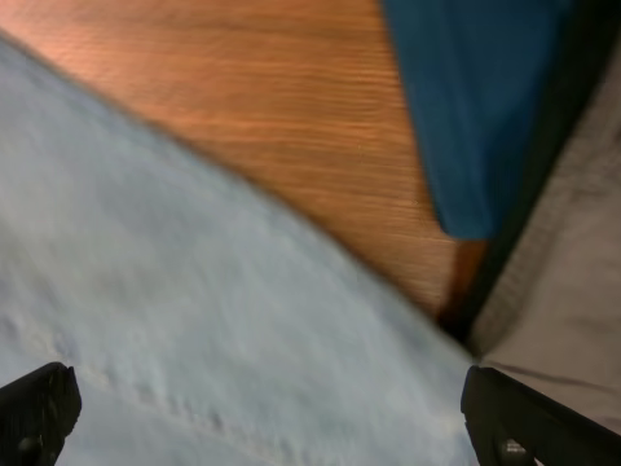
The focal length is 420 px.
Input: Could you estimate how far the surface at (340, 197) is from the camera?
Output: 0.220 metres
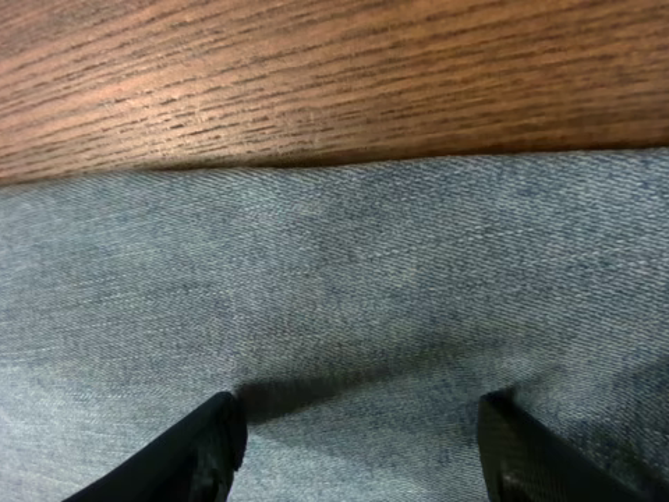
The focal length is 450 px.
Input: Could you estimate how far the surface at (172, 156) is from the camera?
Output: 0.108 metres
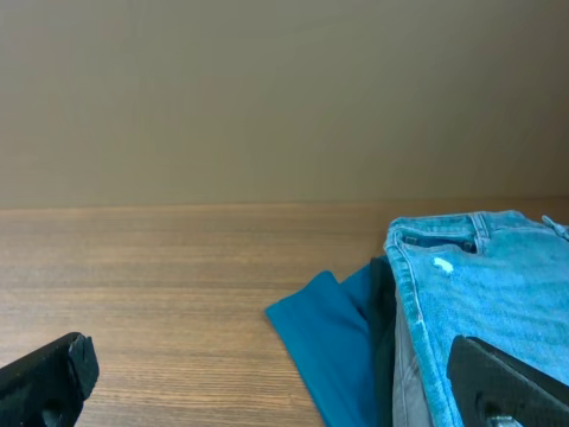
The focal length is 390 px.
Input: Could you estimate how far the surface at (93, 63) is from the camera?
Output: 0.541 metres
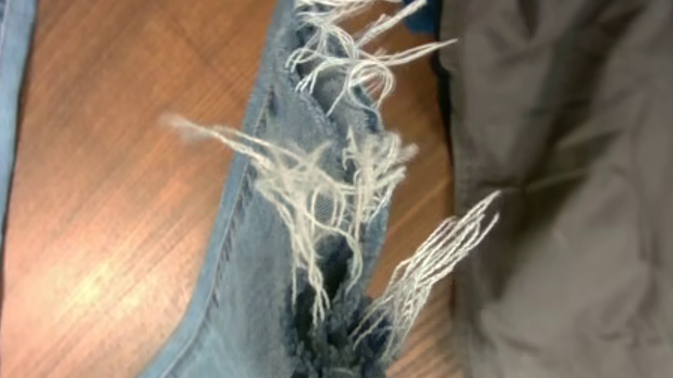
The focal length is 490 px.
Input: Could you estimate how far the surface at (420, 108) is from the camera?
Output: 0.314 metres
